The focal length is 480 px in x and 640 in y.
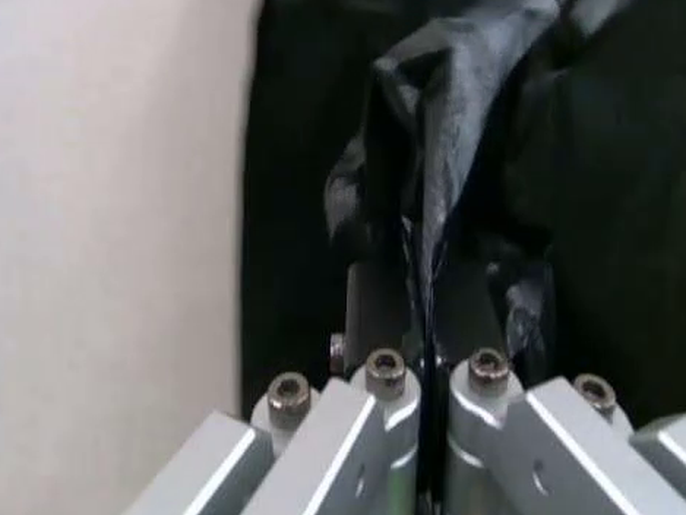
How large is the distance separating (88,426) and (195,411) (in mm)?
57

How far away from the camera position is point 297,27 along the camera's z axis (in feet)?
0.652

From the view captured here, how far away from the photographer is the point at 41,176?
22.4cm

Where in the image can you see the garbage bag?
[441, 108]

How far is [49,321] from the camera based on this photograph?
0.248m

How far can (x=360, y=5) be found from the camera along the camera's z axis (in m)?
0.192

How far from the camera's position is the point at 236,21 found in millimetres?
225

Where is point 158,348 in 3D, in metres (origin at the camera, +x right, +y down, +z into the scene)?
(-0.103, 0.038, 0.269)

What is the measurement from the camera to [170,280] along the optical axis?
25.8 cm

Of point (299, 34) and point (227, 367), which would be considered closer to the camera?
point (299, 34)

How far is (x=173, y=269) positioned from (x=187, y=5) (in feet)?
0.332

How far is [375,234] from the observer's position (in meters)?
0.126

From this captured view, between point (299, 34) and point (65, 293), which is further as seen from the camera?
point (65, 293)

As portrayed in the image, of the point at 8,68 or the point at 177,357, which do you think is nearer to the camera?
the point at 8,68

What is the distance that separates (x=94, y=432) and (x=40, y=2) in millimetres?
172

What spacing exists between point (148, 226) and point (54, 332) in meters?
0.064

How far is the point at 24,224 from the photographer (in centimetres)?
22.9

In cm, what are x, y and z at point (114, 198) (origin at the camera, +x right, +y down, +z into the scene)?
(-11.2, -2.2, 23.6)
